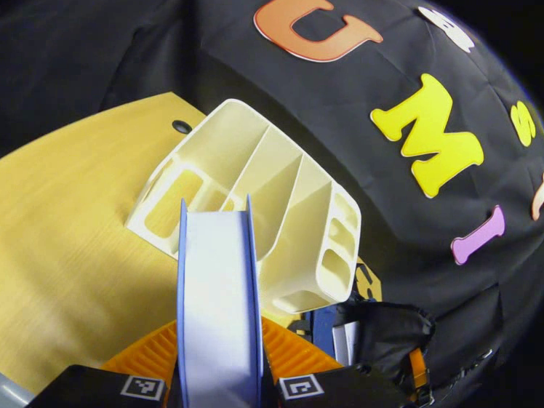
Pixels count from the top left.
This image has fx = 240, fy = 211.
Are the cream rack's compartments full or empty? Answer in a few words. They look empty
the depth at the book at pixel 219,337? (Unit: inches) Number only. 3.5
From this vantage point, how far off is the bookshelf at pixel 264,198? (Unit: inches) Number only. 15.7
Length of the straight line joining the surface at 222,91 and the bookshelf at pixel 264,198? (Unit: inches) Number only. 15.4
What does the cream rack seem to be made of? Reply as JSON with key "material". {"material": "plastic"}
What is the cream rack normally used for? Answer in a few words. Holding and organizing items
